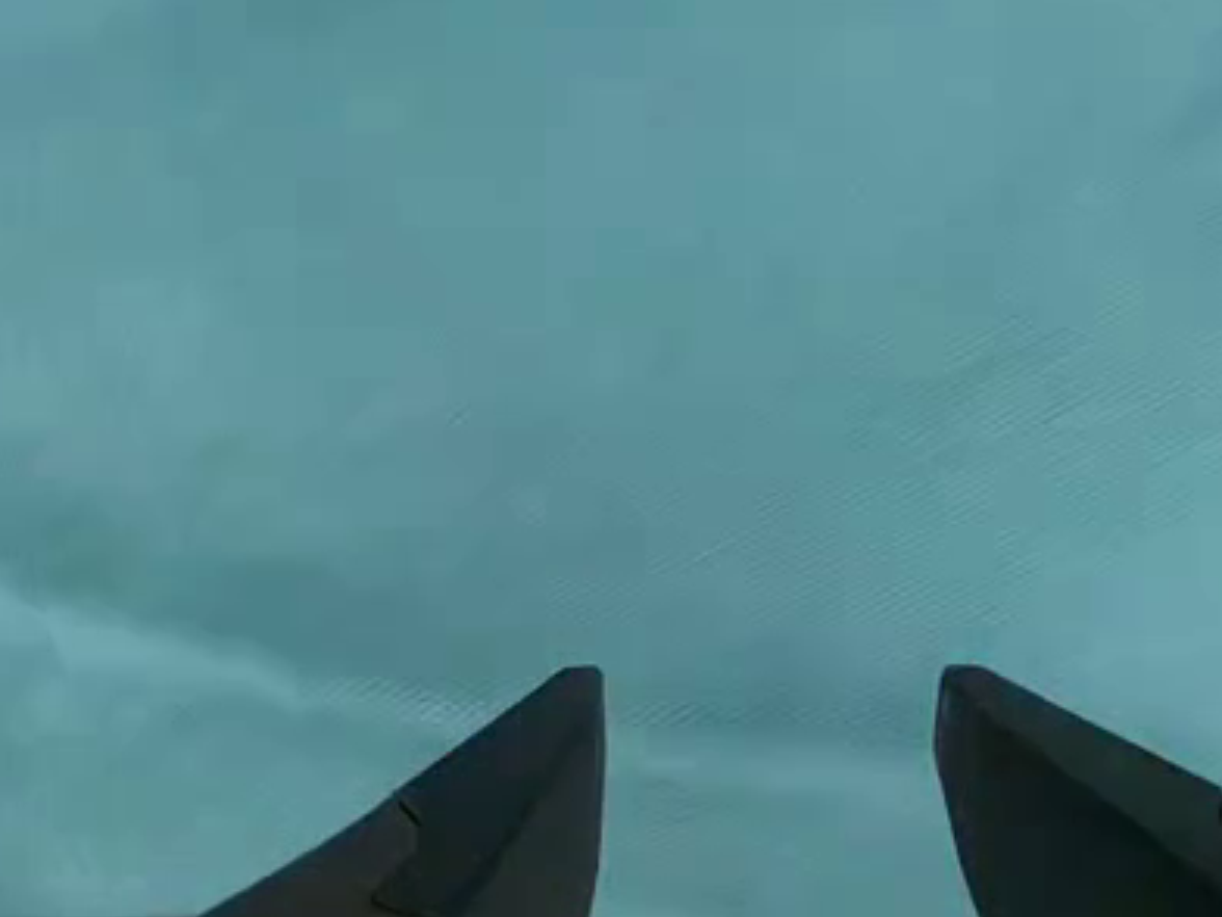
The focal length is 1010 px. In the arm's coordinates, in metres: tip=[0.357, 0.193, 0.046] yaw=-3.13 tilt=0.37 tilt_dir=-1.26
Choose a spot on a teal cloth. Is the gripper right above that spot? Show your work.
Teal cloth: pixel (353, 347)
Where the gripper would land: (795, 657)
Error right in the image ≈ -0.071 m
Error up in the image ≈ 0.050 m
Image right, in the arm's axes = (cos(yaw), sin(yaw)) = (cos(-3.13), sin(-3.13)) = (-1.000, -0.012)
Image up, in the arm's axes = (-sin(yaw), cos(yaw)) = (0.012, -1.000)
Move = error right × image right + error up × image up = -0.071 × (-1.000, -0.012) + 0.050 × (0.012, -1.000) = (0.072, -0.049) m
Goal = tip + move = (0.357, 0.193) + (0.072, -0.049) = (0.429, 0.144) m
Length of the move = √(0.072² + (-0.049)²) = 0.087 m
Lined up (within 0.02 m)? 0.087 ≥ 0.02, so no
